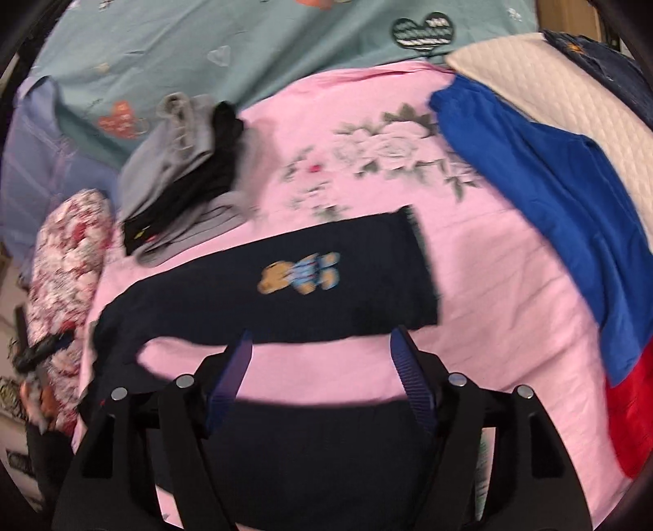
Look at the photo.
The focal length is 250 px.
Operator: Compare the depth of the spot at 310,123 and the spot at 394,382; which is closer to the camera?
[A] the spot at 310,123
[B] the spot at 394,382
Robot: B
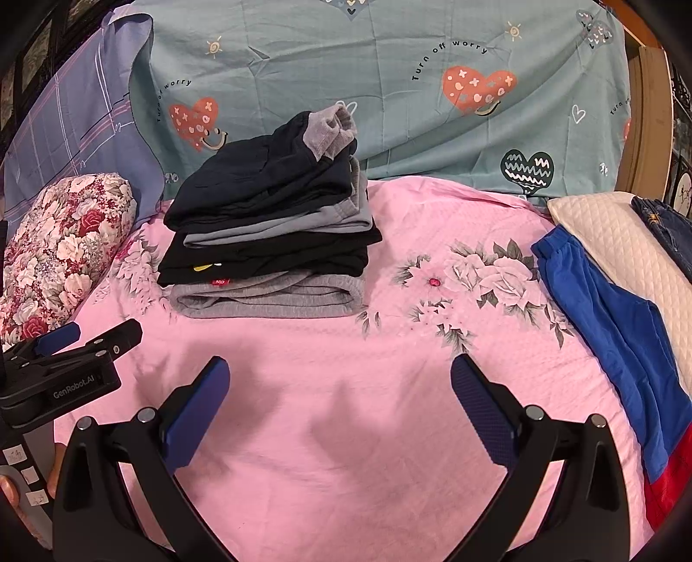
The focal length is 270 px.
Operator: Compare the depth of the spot at 315,343 and the spot at 444,91; which is closer to the camera?
[A] the spot at 444,91
[B] the spot at 315,343
Robot: B
